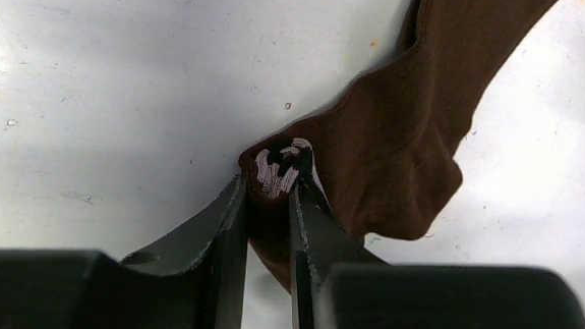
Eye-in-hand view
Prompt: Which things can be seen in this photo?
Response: A brown fabric item, a dark two-fingered gripper and a pale, speckled surface are in view.

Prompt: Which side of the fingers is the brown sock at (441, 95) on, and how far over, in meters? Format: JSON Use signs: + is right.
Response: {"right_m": 0.077}

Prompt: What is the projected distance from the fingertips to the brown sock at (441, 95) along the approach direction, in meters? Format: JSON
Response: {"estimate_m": 0.053}

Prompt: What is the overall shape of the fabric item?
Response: Long, bent and irregular

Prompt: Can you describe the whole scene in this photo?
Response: A dark gripper reaches in from the bottom edge, with its fingers at a long piece of brown fabric. The fabric has a small dark patch with pale markings near the fingertips. It lies across a pale surface dotted with small specks.

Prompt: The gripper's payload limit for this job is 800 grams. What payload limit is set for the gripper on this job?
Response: 800 grams

